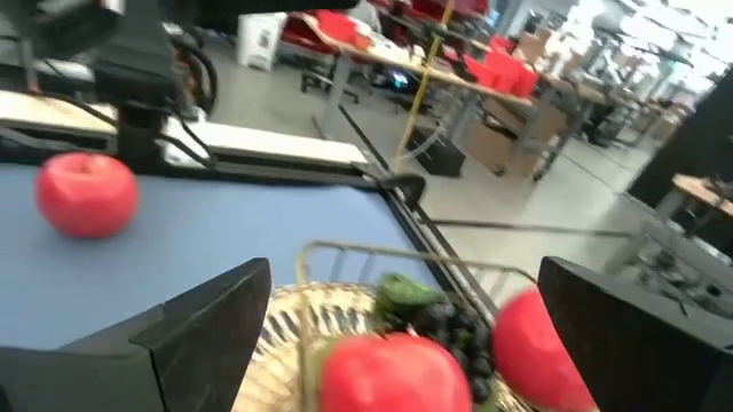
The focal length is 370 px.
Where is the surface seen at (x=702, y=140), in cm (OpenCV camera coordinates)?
(328.4, -67.7, 360.3)

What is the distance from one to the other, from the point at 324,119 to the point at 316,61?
135.2 cm

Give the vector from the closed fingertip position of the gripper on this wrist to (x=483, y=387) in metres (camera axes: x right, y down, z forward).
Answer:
(0.063, 0.095, 0.125)

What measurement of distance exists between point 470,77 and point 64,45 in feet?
9.09

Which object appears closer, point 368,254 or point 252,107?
point 368,254

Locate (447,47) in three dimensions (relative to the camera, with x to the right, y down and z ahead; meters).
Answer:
(0.557, -1.136, 2.598)

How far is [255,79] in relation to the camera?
3.50 metres

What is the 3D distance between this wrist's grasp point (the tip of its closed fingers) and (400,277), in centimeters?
17.8

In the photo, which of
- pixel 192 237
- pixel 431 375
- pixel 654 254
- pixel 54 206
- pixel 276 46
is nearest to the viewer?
pixel 431 375

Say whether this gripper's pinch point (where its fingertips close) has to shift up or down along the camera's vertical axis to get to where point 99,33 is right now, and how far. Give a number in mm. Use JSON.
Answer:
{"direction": "up", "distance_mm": 84}

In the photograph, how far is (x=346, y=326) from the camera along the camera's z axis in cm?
37.3

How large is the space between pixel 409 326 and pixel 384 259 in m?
0.24

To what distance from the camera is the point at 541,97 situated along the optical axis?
3227 millimetres

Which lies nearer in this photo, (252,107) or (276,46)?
(252,107)

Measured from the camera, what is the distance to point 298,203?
52.8cm

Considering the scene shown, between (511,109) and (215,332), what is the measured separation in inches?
145.51

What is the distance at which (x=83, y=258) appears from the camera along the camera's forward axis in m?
0.34

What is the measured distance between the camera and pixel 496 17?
14.922ft

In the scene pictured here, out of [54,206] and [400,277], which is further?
[54,206]

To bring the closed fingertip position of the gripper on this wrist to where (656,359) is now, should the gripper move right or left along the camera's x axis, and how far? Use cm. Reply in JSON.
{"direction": "right", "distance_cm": 4.3}

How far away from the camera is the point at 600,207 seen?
12.151 feet

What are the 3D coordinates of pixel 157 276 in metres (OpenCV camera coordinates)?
(-0.199, 0.064, 0.349)

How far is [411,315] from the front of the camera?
25.6 cm

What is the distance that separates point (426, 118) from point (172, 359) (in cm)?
439.9

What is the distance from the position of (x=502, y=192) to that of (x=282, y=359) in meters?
3.08

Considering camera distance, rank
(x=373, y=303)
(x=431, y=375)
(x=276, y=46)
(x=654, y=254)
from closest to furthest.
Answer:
(x=431, y=375) < (x=373, y=303) < (x=654, y=254) < (x=276, y=46)

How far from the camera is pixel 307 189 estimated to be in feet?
1.85
